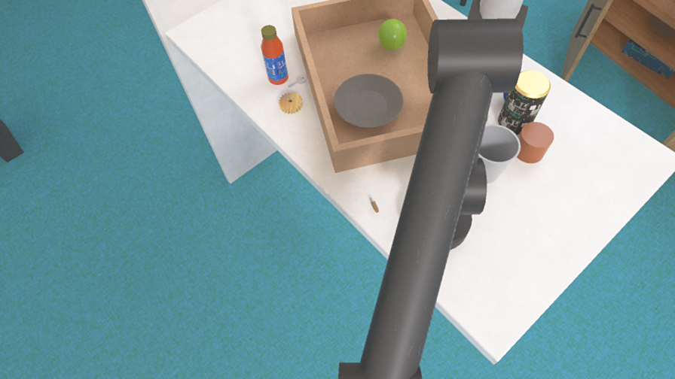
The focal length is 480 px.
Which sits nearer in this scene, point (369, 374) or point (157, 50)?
point (369, 374)

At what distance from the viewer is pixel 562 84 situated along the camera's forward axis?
102.0 centimetres

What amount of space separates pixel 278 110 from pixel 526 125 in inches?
19.68

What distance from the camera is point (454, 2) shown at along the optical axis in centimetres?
219.6

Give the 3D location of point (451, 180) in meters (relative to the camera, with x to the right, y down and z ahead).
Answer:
(0.134, -0.011, 0.557)

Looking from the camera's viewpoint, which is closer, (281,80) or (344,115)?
(344,115)

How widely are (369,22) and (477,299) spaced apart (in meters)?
0.687

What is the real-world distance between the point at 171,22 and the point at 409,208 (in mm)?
856

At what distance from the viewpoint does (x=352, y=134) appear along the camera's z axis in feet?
3.187

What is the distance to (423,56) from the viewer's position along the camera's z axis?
107.1 cm

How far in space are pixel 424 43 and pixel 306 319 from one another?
0.905 metres

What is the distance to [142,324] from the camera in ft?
4.976

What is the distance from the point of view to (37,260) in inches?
64.51

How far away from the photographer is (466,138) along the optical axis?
0.561 metres

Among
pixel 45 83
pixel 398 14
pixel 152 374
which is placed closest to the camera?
pixel 398 14

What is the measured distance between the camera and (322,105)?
920 mm

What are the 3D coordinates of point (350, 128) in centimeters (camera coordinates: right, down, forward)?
(2.7, -12.5, 97.9)
